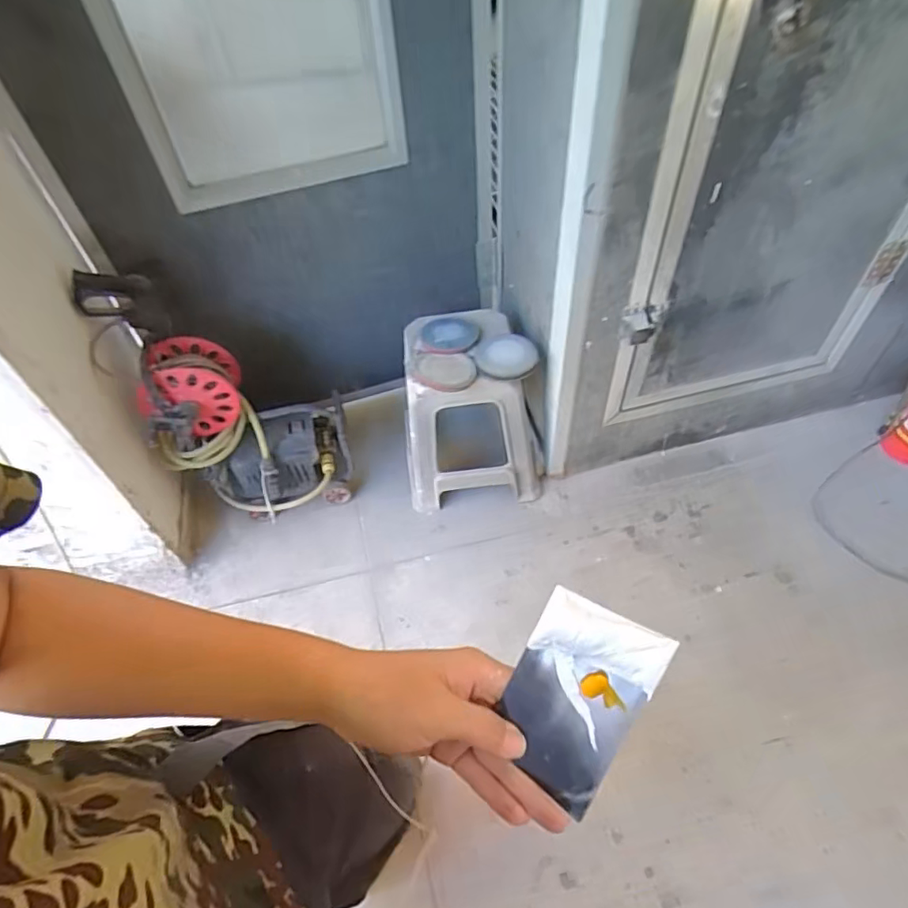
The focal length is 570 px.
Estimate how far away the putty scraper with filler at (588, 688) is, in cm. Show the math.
Edge pixels: (619, 614), (535, 783)
True size ≈ 11.1 cm
Size in pixels = √((619 - 535)² + (783 - 614)²) = 189 px
Depth = focal length · true size / size in pixels = 570 · 11.1 / 189 = 33.5 cm
